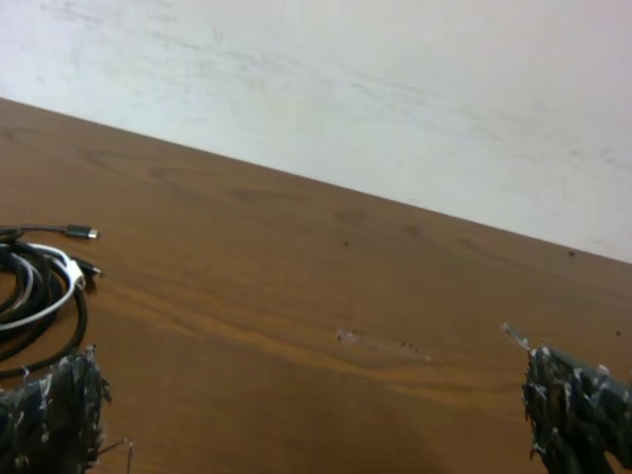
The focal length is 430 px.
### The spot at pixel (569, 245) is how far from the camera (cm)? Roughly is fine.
I'd say 62 centimeters.

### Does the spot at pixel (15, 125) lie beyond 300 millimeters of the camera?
Yep

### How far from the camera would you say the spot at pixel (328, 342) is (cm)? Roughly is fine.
That's 34 centimeters.

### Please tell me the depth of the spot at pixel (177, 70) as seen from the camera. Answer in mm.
564 millimeters from the camera.

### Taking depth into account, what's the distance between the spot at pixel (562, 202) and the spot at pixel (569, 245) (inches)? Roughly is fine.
I'd say 3 inches.

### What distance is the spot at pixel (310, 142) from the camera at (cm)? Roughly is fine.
Depth: 59 centimeters.

